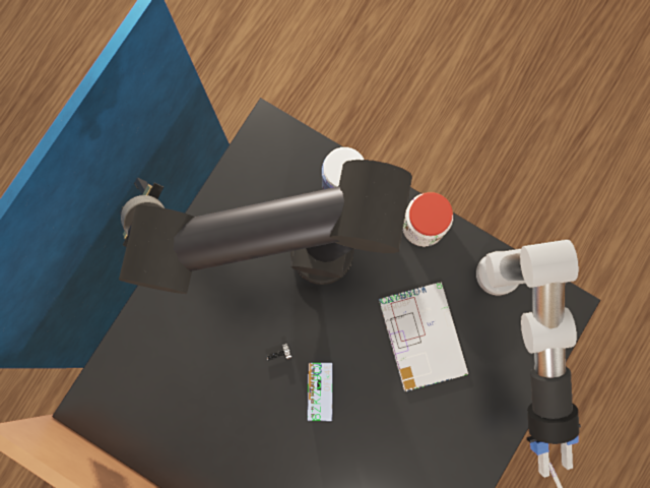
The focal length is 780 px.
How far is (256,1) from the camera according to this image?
2.46 m

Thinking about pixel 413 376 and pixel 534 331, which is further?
pixel 413 376

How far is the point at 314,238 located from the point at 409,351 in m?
0.55

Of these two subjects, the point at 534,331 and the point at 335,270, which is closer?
the point at 534,331

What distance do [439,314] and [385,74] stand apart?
1150 mm

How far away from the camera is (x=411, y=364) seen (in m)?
1.47

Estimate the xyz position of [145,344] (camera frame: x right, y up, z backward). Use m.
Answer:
(-0.341, -0.190, -1.488)

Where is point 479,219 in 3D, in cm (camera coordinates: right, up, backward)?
(46.6, 7.5, -235.2)

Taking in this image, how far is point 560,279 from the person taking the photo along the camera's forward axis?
1.14m

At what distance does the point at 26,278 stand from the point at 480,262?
866 mm

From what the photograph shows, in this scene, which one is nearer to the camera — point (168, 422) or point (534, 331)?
point (534, 331)

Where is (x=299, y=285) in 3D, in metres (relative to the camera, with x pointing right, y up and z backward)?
(-0.050, -0.079, -1.503)

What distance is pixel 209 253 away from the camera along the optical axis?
3.297 feet

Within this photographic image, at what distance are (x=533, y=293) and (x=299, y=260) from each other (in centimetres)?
41.0

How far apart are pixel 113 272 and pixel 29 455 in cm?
79.0

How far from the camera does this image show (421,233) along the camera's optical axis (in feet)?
4.60

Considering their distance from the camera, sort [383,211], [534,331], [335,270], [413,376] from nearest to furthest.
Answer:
[383,211], [534,331], [335,270], [413,376]

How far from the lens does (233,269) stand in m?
1.51

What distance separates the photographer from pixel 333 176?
138.0 cm

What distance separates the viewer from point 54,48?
2444 millimetres

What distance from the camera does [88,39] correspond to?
244.8 centimetres

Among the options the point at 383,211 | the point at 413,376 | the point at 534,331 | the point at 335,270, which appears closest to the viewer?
the point at 383,211

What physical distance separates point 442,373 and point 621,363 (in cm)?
104.7
